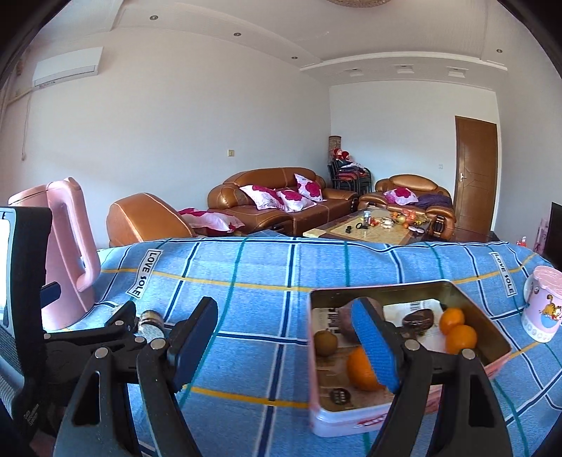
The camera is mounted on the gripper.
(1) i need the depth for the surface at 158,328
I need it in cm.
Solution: It's about 19.9 cm away.
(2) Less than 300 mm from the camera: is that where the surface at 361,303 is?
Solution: Yes.
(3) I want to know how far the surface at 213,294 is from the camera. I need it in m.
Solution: Its depth is about 0.279 m.
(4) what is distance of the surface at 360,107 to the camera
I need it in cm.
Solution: 357.8 cm from the camera.
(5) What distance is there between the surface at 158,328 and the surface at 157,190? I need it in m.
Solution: Roughly 2.218 m in a straight line.
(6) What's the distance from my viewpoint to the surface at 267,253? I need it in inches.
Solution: Estimated at 12.4 in.
